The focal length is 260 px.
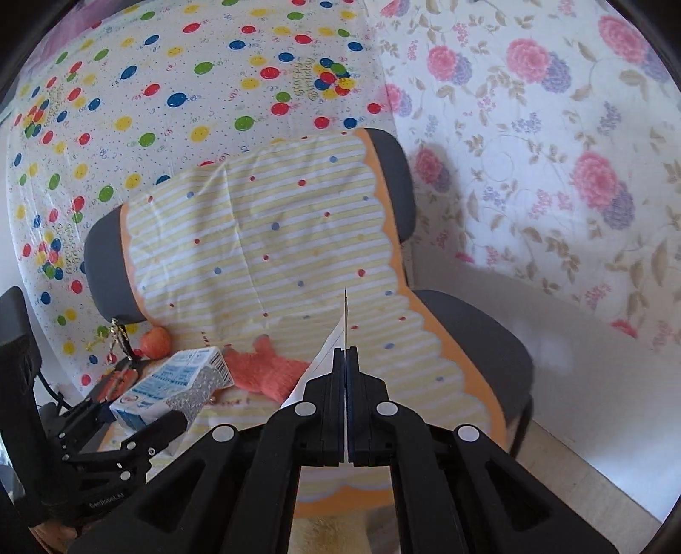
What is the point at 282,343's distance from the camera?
43.5cm

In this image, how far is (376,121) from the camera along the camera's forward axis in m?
0.708

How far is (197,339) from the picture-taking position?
1.664 feet

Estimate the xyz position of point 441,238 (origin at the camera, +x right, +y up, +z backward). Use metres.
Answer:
(0.305, 0.164, -0.766)

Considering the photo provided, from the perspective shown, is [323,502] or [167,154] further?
[167,154]

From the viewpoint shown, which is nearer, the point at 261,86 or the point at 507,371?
the point at 507,371

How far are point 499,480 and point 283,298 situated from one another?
489mm

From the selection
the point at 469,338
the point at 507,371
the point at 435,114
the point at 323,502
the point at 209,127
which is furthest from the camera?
the point at 435,114

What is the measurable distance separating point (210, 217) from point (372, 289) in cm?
35.1

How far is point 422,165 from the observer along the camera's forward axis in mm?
714

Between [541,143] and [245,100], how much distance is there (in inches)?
28.33

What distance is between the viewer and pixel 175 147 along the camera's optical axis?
1.646 ft

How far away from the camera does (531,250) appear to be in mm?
484

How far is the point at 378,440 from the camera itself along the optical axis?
0.066 metres

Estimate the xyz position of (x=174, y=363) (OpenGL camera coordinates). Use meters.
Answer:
(-0.157, -0.067, -0.201)

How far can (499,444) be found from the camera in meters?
0.212

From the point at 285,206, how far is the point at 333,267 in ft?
0.490

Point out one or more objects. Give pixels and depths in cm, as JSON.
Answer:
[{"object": "grey chair", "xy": [481, 337], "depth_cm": 33.3}]
